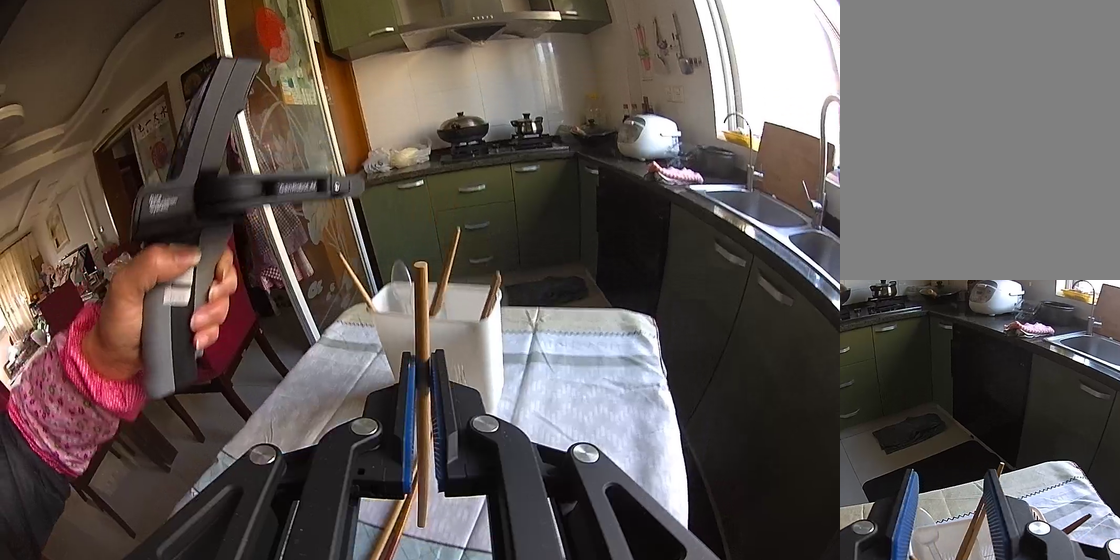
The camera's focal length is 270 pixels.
the depth at the spot at <958, 556> in feet? 0.8 feet
is the spot at <998, 379> behind the spot at <926, 307> depth-wise
(yes/no) No
Give me the range from the camera to the spot at <1001, 325>. (in feet) 4.2 feet
